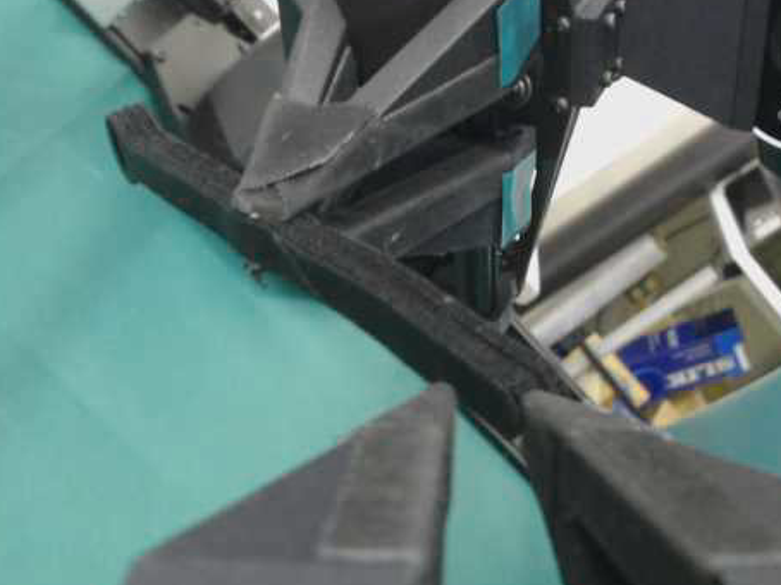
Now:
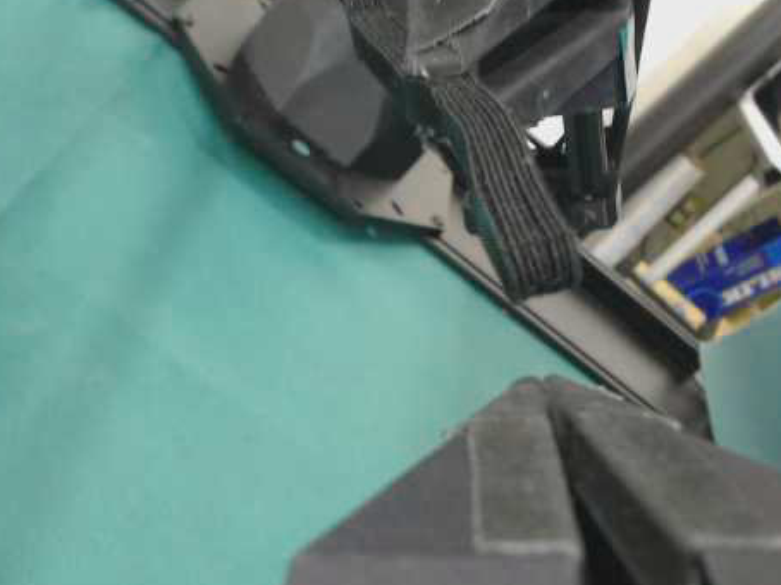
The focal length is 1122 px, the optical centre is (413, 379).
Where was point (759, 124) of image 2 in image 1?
[725, 217]
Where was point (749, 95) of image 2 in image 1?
[720, 187]
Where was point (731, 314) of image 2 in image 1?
[675, 396]
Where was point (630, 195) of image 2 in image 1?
[593, 266]
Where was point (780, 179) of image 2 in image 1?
[738, 274]
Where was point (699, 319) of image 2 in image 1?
[643, 397]
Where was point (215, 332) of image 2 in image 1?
[128, 376]
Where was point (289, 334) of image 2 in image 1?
[204, 385]
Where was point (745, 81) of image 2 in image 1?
[717, 175]
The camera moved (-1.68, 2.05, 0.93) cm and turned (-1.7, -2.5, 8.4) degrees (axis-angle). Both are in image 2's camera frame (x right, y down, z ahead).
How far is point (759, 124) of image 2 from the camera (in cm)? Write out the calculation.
Same point in image 1: (725, 217)
Lens distortion: small
Without the rotation = (725, 217) rotated by (1.7, 2.5, -8.4) degrees = (750, 132)
Shift in x = 750 - 759 = -9 px, too small to triangulate
Depth ~ 265.0 cm
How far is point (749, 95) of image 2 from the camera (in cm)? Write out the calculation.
Same point in image 1: (720, 187)
Lens distortion: small
Without the rotation = (720, 187) rotated by (1.7, 2.5, -8.4) degrees = (741, 103)
Shift in x = 741 - 749 = -8 px, too small to triangulate
Depth ~ 285.6 cm
